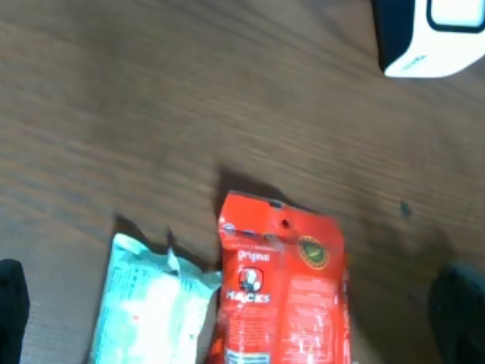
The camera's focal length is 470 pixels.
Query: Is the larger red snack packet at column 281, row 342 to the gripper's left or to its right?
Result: Right
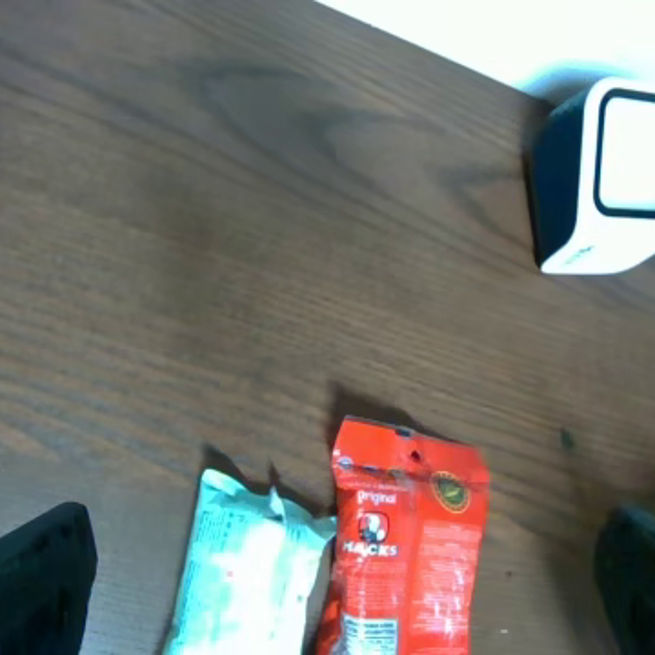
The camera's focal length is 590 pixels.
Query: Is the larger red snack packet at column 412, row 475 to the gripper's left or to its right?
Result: Right
